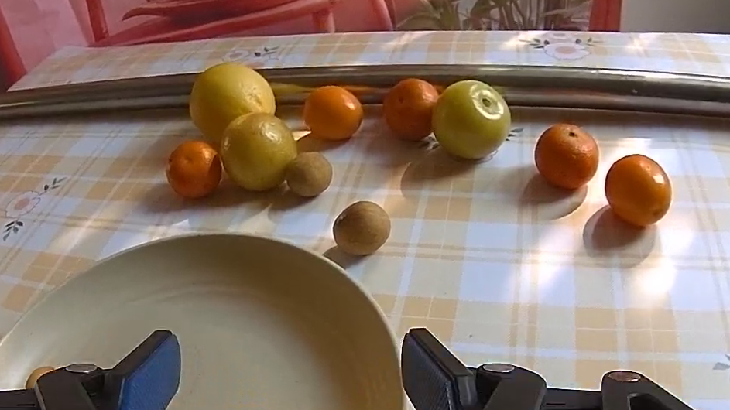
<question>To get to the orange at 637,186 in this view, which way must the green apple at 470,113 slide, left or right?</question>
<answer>Right.</answer>
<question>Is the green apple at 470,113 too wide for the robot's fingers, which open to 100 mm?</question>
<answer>No.</answer>
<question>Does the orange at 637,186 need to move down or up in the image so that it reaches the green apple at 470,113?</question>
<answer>Up.</answer>
